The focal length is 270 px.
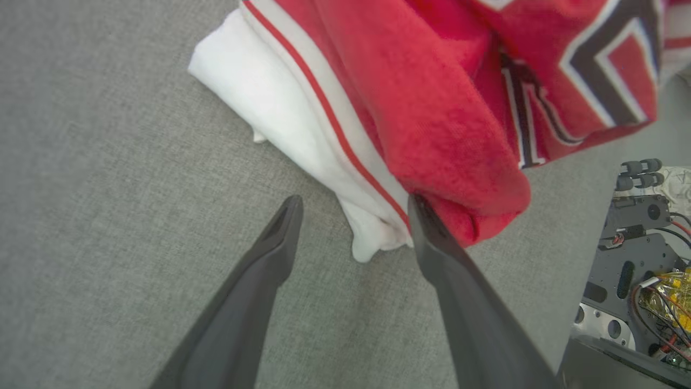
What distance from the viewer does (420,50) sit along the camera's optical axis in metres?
0.07

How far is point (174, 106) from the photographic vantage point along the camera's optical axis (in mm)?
133

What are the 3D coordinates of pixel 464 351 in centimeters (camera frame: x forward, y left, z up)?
(6.0, -2.8, -3.9)

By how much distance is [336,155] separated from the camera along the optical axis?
0.391ft

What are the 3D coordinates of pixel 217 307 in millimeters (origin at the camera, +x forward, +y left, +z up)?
(63, 31, -29)

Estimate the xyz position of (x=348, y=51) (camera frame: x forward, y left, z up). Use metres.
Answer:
(0.083, -0.001, 0.043)

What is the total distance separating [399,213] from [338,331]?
6.8cm

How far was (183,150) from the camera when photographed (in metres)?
0.13

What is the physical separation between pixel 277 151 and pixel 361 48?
0.07m

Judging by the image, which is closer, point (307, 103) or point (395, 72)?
point (395, 72)

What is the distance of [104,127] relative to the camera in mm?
128

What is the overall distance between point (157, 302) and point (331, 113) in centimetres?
11.9

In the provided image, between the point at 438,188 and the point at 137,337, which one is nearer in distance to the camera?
the point at 438,188

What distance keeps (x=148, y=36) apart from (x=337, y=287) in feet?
0.55

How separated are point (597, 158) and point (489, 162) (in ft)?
0.54

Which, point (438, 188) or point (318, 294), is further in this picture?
point (318, 294)

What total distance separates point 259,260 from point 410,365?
0.372ft

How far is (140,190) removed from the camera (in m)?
0.13

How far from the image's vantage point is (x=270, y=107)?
122mm

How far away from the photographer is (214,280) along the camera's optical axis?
4.92 inches

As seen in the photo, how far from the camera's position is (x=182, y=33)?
139 mm
